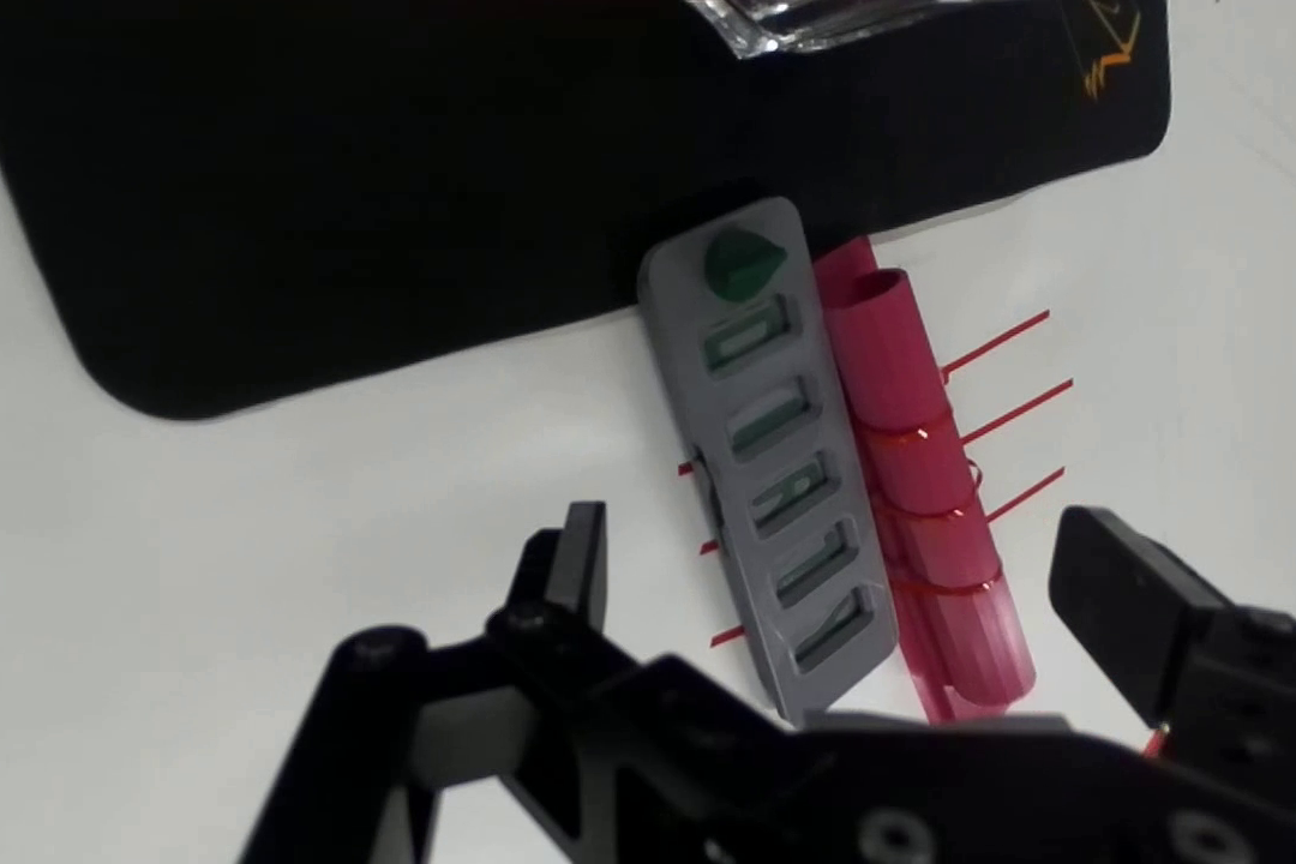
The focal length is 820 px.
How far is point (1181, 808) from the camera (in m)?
0.076
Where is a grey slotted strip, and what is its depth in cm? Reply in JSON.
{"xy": [792, 455], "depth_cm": 22.8}
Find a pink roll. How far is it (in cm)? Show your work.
Position in the image: (923, 481)
Edges: (870, 493), (972, 464)
Apparent span = √((972 - 870)² + (493 - 464)²) = 106 px
True span ≈ 3.1 cm
Distance from the camera = focal length · true span / apparent span = 820 · 3.1 / 106 = 24.0 cm
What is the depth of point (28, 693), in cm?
15.2
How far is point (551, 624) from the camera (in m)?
0.112
